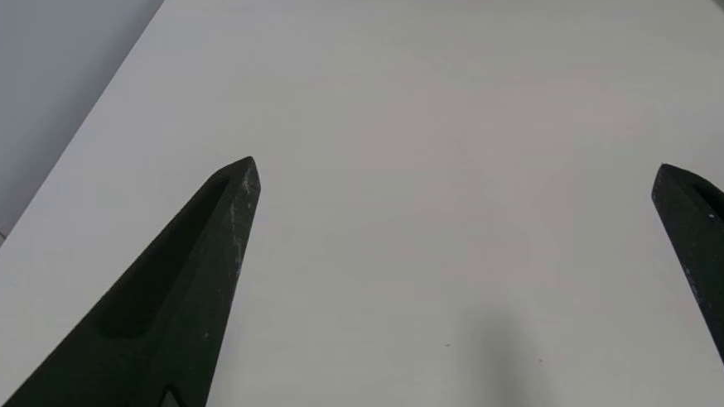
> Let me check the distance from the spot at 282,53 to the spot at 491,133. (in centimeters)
18.1
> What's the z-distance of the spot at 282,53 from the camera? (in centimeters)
38.5
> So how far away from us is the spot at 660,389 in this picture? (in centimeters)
16.5
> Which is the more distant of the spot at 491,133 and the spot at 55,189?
spot at 55,189
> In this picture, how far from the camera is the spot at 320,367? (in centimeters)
20.2
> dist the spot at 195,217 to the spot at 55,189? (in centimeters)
27.1
